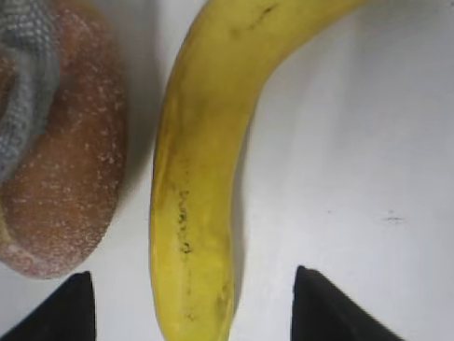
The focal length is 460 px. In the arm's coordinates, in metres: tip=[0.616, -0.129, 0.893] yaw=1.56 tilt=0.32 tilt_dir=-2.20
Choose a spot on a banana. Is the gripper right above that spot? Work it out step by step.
Banana: pixel (238, 39)
Where the gripper would land: (231, 230)
Error right in the picture ≈ 0.000 m
Error up in the picture ≈ 0.072 m
Picture right, in the arm's axes = (cos(yaw), sin(yaw)) = (cos(1.56), sin(1.56)) = (0.011, 1.000)
Picture up, in the arm's axes = (-sin(yaw), cos(yaw)) = (-1.000, 0.011)
Move = error right × picture right + error up × picture up = 0.000 × (0.011, 1.000) + 0.072 × (-1.000, 0.011) = (-0.072, 0.001) m
Goal = tip + move = (0.616, -0.129) + (-0.072, 0.001) = (0.544, -0.128) m
Distance to move = √((-0.072)² + 0.001²) = 0.072 m
Lined up (within 0.02 m)? 0.072 ≥ 0.02, so no
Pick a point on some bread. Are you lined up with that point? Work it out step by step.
Bread: pixel (46, 220)
Where the gripper would land: (231, 230)
Error right in the picture ≈ -0.069 m
Error up in the picture ≈ 0.006 m
Picture right, in the arm's axes = (cos(yaw), sin(yaw)) = (cos(1.56), sin(1.56)) = (0.011, 1.000)
Picture up, in the arm's axes = (-sin(yaw), cos(yaw)) = (-1.000, 0.011)
Move = error right × picture right + error up × picture up = -0.069 × (0.011, 1.000) + 0.006 × (-1.000, 0.011) = (-0.007, -0.069) m
Goal = tip + move = (0.616, -0.129) + (-0.007, -0.069) = (0.609, -0.198) m
Distance to move = √((-0.007)² + (-0.069)²) = 0.069 m
Lined up (within 0.02 m)? 0.069 ≥ 0.02, so no
